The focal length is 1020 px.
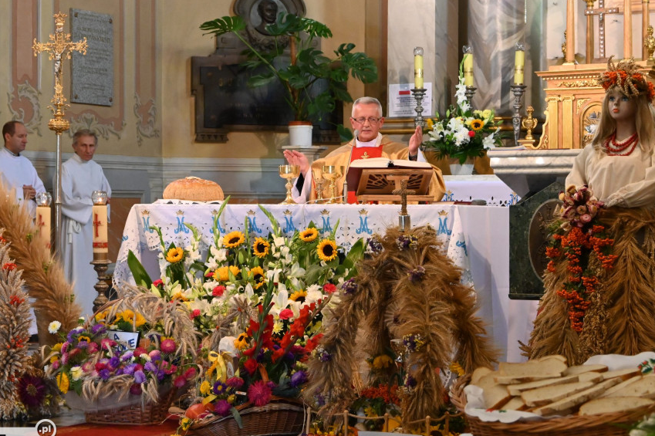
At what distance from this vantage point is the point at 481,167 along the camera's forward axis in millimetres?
9187

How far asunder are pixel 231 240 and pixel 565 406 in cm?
382

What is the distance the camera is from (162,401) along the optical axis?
5.28 m

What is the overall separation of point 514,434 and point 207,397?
2347mm

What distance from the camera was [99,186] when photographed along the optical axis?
10770mm

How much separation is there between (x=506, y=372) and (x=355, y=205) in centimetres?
337

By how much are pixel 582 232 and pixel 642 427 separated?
3.09 metres

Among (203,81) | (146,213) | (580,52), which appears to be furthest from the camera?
(203,81)

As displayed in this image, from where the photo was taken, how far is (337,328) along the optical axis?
14.6ft

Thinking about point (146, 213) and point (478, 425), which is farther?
point (146, 213)

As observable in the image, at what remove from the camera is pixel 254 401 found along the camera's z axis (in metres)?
4.76

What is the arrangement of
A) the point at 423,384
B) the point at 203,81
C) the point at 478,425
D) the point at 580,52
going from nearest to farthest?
the point at 478,425
the point at 423,384
the point at 580,52
the point at 203,81

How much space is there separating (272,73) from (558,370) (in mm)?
8535

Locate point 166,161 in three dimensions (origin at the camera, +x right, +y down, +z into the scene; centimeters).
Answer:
(-190, -66, 1204)

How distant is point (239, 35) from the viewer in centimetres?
1157

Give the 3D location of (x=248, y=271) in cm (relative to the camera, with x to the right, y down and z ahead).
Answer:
(-47, 32, 607)

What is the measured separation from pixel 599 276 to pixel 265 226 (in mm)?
2459

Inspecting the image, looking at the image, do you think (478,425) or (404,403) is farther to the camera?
(404,403)

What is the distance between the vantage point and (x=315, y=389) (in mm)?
4544

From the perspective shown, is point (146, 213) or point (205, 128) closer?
point (146, 213)

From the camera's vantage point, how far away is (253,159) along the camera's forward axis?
39.4ft

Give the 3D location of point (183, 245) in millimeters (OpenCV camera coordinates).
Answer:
(-986, 190, 6998)

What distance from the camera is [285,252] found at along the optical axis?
634 centimetres
